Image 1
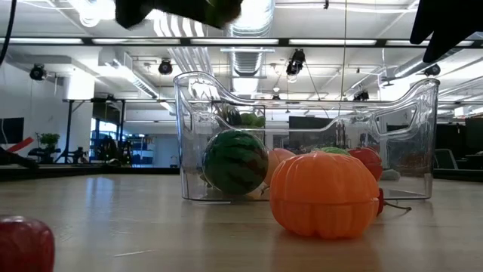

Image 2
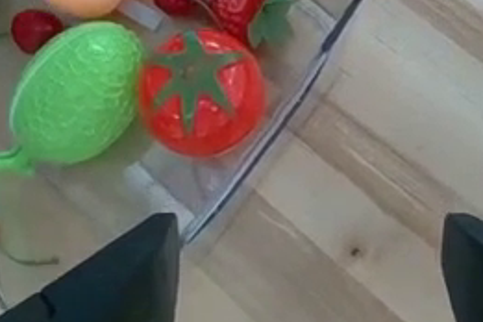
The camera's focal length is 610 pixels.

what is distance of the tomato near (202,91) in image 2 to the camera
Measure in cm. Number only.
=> 23.8
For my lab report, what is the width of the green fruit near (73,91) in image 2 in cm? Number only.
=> 5.0
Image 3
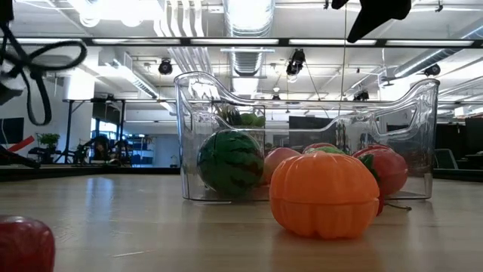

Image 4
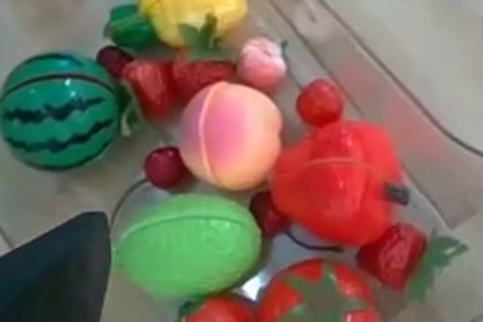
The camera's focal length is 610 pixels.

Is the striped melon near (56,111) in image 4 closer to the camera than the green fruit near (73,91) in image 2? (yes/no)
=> no
